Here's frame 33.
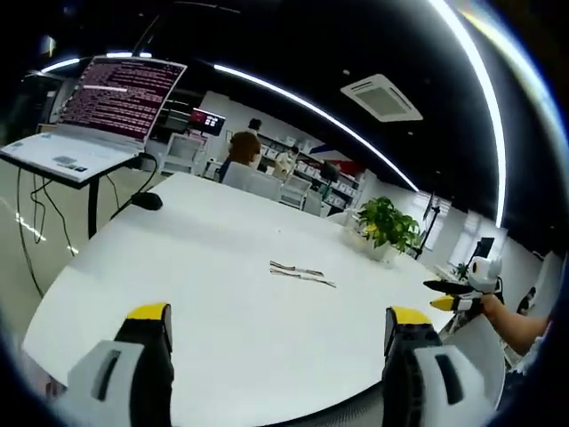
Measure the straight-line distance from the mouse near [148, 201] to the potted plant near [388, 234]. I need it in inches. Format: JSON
{"answer_in": 39.3}
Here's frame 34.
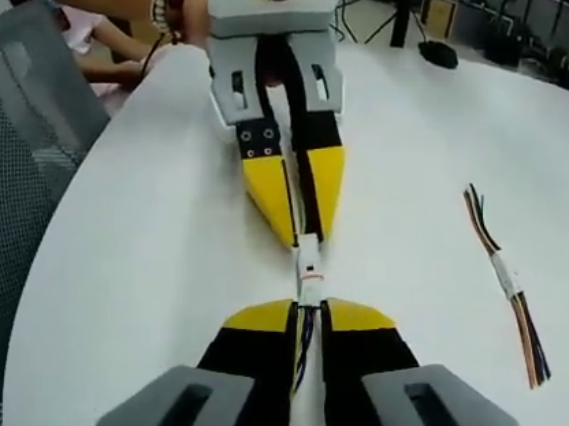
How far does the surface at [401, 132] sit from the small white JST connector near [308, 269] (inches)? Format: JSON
{"answer_in": 7.3}
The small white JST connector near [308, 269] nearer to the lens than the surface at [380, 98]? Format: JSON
{"answer": true}
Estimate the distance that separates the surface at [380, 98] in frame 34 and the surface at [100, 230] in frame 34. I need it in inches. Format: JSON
{"answer_in": 12.2}
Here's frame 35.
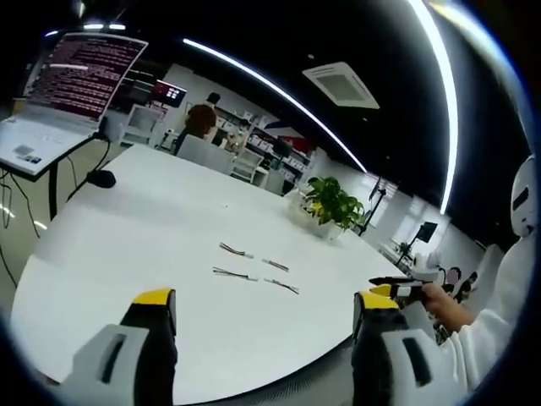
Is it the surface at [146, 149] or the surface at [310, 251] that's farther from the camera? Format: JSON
{"answer": "surface at [146, 149]"}
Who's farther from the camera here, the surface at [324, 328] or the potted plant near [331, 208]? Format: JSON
{"answer": "potted plant near [331, 208]"}
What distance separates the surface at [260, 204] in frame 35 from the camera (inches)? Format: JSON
{"answer_in": 38.6}
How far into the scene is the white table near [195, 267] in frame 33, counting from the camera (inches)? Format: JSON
{"answer_in": 12.2}
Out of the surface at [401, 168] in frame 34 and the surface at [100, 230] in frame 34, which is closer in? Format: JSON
{"answer": "surface at [100, 230] in frame 34"}
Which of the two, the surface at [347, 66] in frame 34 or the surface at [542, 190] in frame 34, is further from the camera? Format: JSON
{"answer": "surface at [347, 66] in frame 34"}
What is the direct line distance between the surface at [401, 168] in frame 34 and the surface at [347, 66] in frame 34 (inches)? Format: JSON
{"answer_in": 9.0}
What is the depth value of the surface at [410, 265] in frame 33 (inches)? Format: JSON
{"answer_in": 46.5}
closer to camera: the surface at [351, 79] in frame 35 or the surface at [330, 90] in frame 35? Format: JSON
{"answer": "surface at [351, 79] in frame 35"}
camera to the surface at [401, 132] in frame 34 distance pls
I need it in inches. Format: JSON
{"answer_in": 10.1}
